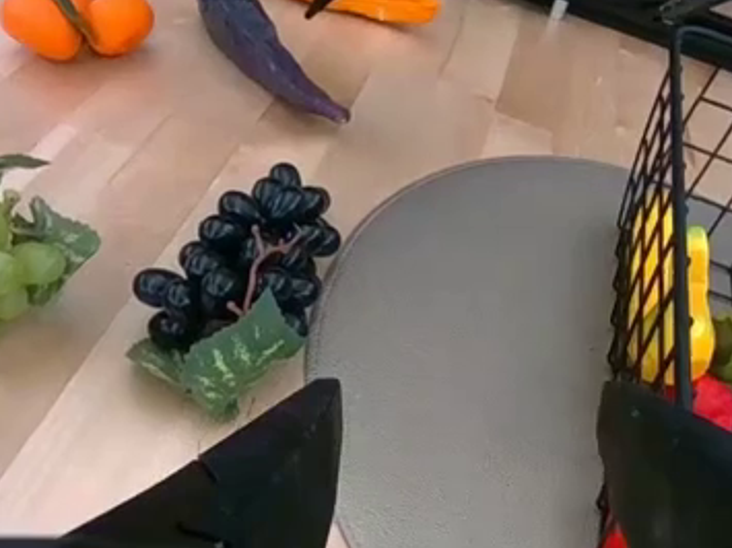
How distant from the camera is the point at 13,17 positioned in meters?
0.40

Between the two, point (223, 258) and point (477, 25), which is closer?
point (223, 258)

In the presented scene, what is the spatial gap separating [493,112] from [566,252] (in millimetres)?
139

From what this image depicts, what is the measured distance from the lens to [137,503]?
0.225 feet

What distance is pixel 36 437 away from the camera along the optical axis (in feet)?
0.89

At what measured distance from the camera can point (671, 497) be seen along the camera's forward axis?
7.7 centimetres

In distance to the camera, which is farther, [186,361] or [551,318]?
[551,318]

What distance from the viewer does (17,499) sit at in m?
0.26

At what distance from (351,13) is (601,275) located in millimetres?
294

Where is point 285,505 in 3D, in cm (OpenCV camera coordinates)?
(-0.9, 2.7, 7.8)

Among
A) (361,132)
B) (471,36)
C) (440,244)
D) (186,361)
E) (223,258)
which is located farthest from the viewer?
(471,36)

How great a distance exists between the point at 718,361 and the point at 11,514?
0.33 meters

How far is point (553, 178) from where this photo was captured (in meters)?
0.45

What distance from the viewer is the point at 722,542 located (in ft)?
0.22

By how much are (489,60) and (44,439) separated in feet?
1.37

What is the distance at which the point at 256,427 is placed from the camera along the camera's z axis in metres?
0.09

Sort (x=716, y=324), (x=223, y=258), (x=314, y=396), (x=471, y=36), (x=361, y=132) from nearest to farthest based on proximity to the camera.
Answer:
1. (x=314, y=396)
2. (x=223, y=258)
3. (x=716, y=324)
4. (x=361, y=132)
5. (x=471, y=36)

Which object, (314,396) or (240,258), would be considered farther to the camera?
(240,258)

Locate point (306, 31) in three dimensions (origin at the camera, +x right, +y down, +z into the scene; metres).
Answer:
(-0.044, -0.180, 0.509)

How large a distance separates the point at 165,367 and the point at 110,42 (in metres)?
0.24

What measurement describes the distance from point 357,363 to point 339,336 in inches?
0.68

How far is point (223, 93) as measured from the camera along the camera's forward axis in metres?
0.44

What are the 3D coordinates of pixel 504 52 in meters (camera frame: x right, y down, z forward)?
(0.113, -0.180, 0.547)
